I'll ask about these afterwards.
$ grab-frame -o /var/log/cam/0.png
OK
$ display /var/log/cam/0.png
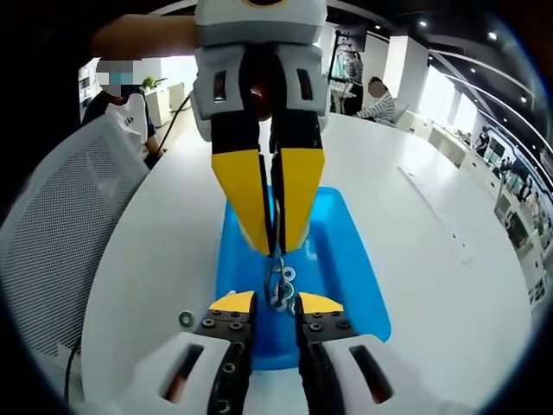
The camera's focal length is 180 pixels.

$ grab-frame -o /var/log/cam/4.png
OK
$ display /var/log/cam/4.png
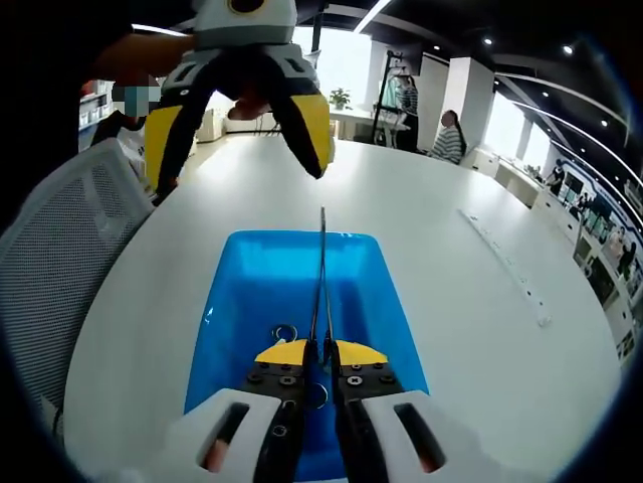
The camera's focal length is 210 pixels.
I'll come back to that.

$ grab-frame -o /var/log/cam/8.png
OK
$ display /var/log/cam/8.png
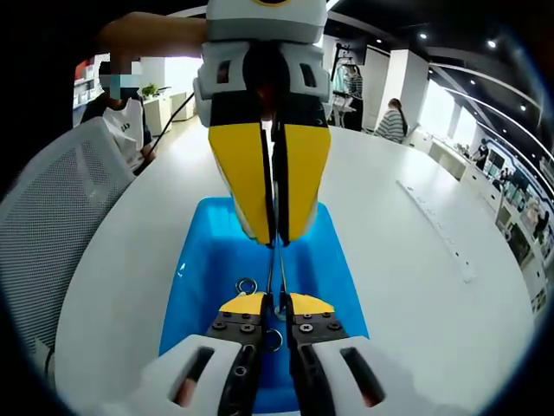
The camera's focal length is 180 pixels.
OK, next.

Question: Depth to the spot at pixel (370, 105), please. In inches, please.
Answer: 132 inches

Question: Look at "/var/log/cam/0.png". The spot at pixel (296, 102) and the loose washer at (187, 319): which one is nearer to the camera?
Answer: the spot at pixel (296, 102)

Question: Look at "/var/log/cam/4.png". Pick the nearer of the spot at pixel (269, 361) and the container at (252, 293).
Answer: the spot at pixel (269, 361)

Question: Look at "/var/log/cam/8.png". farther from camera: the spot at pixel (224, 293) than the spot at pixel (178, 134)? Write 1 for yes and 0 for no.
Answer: 0

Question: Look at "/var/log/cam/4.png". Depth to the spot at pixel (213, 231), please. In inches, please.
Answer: 10 inches

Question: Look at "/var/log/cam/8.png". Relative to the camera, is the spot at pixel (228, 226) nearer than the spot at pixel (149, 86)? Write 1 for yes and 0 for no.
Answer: 1

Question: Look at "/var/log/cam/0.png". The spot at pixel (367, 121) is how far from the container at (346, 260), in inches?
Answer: 32 inches

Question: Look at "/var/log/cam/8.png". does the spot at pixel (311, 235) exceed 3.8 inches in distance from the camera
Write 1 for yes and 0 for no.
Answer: 1

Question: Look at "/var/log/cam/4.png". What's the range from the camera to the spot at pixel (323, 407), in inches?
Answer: 4 inches

